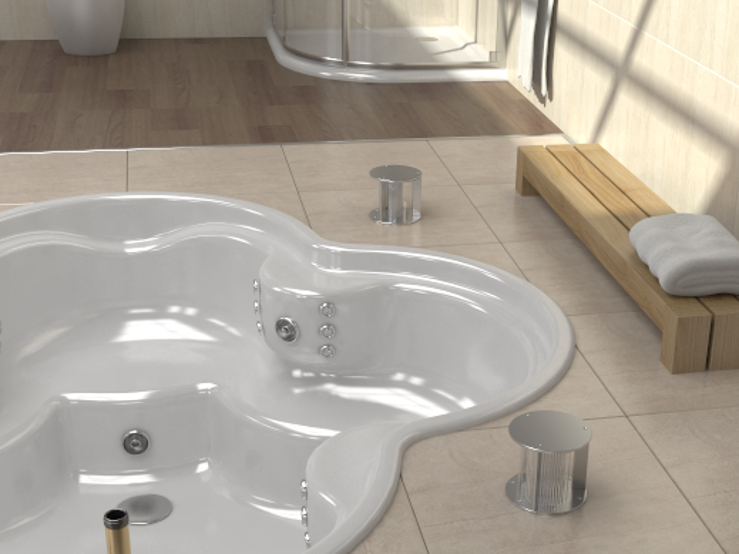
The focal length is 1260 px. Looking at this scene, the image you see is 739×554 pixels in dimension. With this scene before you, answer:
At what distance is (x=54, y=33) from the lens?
571 centimetres

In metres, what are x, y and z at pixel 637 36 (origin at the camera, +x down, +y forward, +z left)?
(-0.72, 3.73, -0.80)

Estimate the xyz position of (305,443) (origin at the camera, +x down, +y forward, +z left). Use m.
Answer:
(0.44, 3.32, 0.17)

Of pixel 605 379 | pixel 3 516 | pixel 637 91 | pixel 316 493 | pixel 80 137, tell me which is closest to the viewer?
pixel 316 493

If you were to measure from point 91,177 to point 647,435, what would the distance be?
2121 millimetres

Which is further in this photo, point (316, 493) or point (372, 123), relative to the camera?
point (372, 123)

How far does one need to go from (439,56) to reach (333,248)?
1.97m

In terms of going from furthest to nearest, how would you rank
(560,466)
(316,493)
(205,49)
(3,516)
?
1. (205,49)
2. (3,516)
3. (316,493)
4. (560,466)

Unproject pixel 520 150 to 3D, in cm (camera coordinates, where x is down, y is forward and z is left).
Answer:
(-38, 381, -46)

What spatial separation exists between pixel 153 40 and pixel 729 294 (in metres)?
3.61

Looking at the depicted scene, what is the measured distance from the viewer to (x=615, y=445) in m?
2.45

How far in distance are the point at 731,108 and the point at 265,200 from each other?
4.57ft

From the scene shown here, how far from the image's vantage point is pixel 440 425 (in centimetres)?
249

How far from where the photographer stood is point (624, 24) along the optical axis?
3831 mm

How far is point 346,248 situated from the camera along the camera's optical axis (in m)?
3.37

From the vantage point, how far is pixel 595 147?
3.84 metres

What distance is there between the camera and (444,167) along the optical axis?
4.09 metres

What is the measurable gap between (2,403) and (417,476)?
1502mm

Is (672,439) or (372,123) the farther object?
(372,123)

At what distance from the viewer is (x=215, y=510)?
11.2ft

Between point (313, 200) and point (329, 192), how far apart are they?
8 centimetres

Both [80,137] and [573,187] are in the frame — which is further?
[80,137]

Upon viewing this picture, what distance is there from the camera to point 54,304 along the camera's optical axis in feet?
12.2
